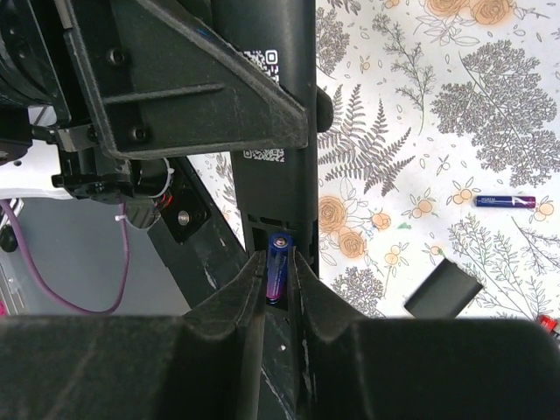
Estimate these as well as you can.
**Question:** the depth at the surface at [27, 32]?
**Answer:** 130 mm.

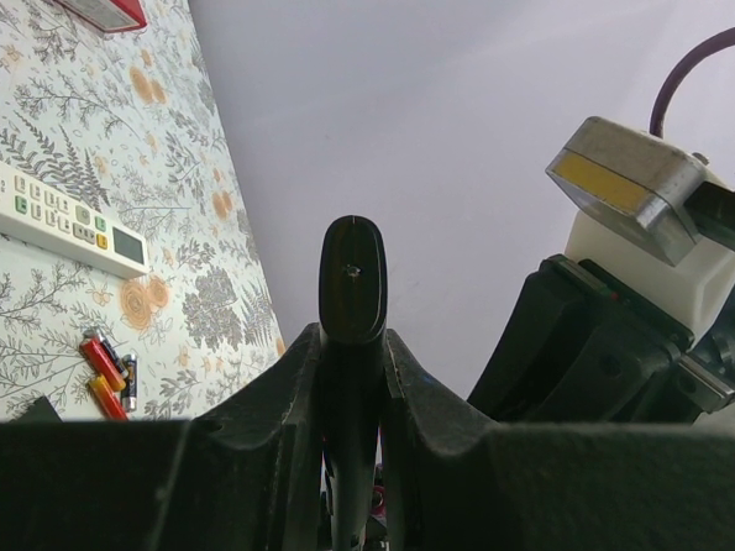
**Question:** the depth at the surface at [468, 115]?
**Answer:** 781 mm.

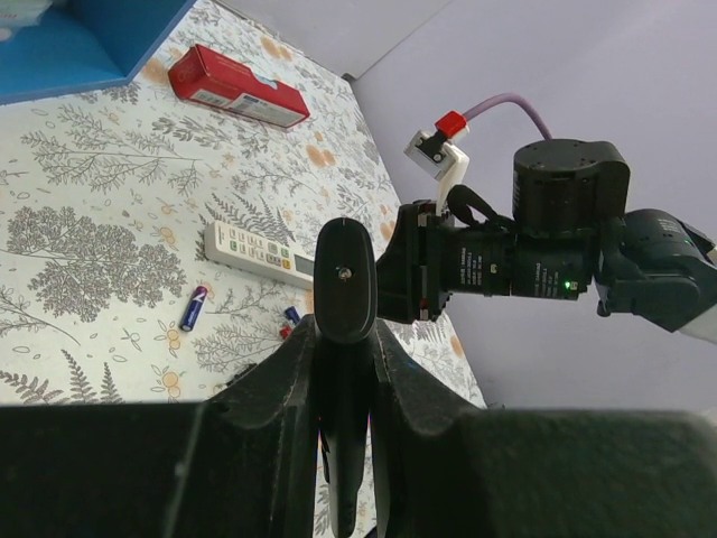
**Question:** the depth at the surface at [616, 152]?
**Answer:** 288 mm.

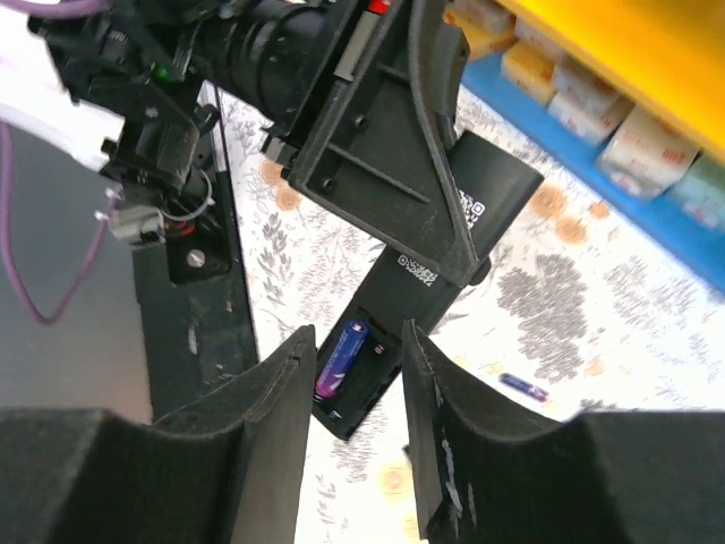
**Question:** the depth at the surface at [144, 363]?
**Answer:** 474 mm.

